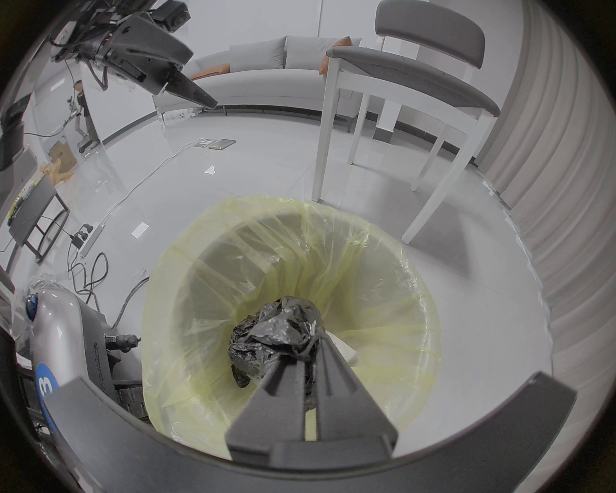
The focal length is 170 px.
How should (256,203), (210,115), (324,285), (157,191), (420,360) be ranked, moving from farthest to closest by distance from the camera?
1. (210,115)
2. (157,191)
3. (324,285)
4. (256,203)
5. (420,360)

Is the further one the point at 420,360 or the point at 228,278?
the point at 228,278

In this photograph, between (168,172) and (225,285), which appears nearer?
(225,285)

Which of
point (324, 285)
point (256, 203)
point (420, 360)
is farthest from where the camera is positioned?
point (324, 285)

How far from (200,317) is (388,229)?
0.55 metres

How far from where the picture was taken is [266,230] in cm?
17.2

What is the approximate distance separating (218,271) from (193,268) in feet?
0.08

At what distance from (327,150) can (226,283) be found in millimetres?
443

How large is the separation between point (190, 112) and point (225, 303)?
267.9cm

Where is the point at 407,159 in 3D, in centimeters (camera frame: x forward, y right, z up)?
(92.4, 66.8, 57.8)

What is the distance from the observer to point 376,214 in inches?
21.94

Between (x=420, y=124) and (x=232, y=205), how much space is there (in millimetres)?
2275

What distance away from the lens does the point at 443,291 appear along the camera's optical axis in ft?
1.29

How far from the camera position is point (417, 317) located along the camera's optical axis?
0.13 m

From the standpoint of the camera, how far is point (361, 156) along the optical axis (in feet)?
2.76

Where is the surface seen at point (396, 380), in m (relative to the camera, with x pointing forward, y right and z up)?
(0.101, 0.072, -0.108)

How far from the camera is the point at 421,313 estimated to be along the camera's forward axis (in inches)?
4.94

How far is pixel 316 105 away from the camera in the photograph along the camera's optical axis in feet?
3.26

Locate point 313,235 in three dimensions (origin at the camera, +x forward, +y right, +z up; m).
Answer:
(0.180, 0.007, 0.012)

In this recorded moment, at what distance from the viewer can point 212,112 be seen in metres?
1.45

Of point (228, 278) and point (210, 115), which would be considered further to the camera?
point (210, 115)

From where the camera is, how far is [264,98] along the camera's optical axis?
104.5 cm

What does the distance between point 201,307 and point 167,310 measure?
0.095 ft
